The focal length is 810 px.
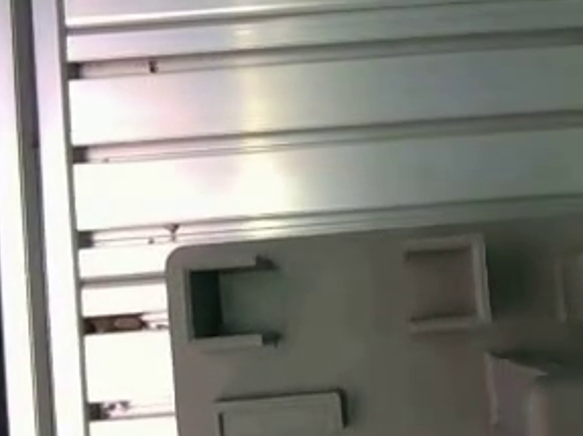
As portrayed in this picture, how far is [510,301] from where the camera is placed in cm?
35.4

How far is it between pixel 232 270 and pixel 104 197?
0.248ft

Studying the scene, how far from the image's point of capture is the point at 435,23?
0.38m

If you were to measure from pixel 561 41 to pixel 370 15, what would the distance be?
3.59 inches

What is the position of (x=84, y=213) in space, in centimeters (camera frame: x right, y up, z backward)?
(-9.4, 0.1, -38.7)

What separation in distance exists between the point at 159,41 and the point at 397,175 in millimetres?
127

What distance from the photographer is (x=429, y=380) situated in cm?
35.3

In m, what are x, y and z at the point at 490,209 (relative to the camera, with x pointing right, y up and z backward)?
(0.092, 0.004, -0.366)

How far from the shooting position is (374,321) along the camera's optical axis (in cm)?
35.8

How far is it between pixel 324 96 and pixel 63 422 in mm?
192

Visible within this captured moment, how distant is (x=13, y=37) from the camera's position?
0.40 meters

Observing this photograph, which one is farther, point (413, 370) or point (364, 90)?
point (364, 90)

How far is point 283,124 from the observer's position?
38.1 centimetres

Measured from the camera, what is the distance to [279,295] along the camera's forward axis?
14.39 inches

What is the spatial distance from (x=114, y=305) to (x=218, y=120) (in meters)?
0.10

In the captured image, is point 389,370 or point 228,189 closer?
point 389,370

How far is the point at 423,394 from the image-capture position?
35.2 centimetres

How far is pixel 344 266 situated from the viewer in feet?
1.19

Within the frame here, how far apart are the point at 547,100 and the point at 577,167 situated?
0.113 feet

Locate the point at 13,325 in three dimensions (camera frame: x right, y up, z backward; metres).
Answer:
(-0.126, -0.050, -0.384)
